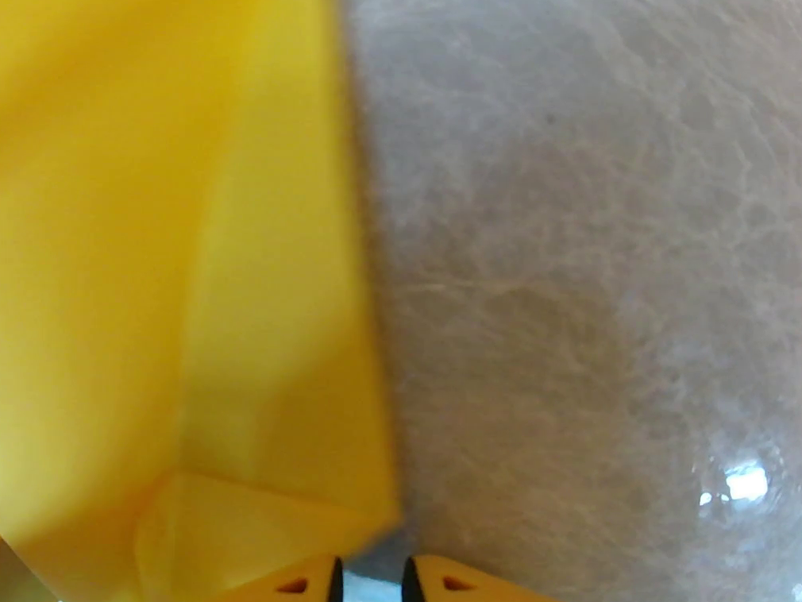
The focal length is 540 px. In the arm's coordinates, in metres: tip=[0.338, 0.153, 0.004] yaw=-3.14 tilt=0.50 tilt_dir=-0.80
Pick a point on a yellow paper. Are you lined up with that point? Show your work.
Yellow paper: pixel (107, 277)
Where the gripper would land: (378, 556)
Offset right in the image ≈ -0.045 m
Offset up in the image ≈ 0.052 m
Image right, in the arm's axes = (cos(yaw), sin(yaw)) = (cos(-3.14), sin(-3.14)) = (-1.000, -0.002)
Image up, in the arm's axes = (-sin(yaw), cos(yaw)) = (0.002, -1.000)
Move = offset right × image right + offset up × image up = -0.045 × (-1.000, -0.002) + 0.052 × (0.002, -1.000) = (0.045, -0.052) m
New position = tip + move = (0.338, 0.153) + (0.045, -0.052) = (0.383, 0.101) m
Distance to move = √(0.045² + (-0.052)²) = 0.069 m
Lined up (within 0.02 m)? 0.069 ≥ 0.02, so no
